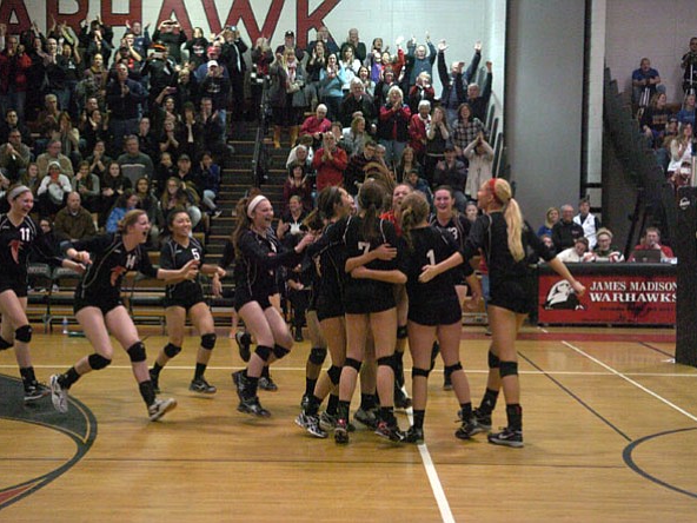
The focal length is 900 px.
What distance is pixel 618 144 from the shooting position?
19728 mm

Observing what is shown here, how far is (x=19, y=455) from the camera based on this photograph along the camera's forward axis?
22.1 ft

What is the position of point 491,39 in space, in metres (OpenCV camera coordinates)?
(3.20, -4.97, 20.19)

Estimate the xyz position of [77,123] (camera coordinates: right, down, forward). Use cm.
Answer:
(-567, -289, 1873)

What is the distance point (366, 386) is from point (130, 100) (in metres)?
11.6

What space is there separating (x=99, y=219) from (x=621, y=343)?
9.09 m

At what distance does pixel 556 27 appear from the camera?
18.9m

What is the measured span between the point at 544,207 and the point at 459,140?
2625 millimetres

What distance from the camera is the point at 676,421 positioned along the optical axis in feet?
27.2

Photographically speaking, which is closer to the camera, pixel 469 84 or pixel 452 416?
pixel 452 416

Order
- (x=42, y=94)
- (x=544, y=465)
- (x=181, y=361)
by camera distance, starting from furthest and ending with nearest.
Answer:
1. (x=42, y=94)
2. (x=181, y=361)
3. (x=544, y=465)

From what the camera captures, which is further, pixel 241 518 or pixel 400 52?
pixel 400 52

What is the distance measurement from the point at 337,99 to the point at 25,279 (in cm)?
1066

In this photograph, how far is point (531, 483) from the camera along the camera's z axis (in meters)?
6.21

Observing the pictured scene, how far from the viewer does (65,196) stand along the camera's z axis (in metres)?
15.8

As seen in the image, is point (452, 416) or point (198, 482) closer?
point (198, 482)

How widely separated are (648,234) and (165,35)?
434 inches

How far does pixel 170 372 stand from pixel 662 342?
7.51m

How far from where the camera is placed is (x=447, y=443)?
24.0ft

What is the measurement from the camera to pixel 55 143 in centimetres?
1618

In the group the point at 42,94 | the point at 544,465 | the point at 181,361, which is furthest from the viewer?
the point at 42,94

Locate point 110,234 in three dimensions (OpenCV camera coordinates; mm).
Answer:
(-2101, -233, 7904)

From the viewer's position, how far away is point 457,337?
7.24 meters
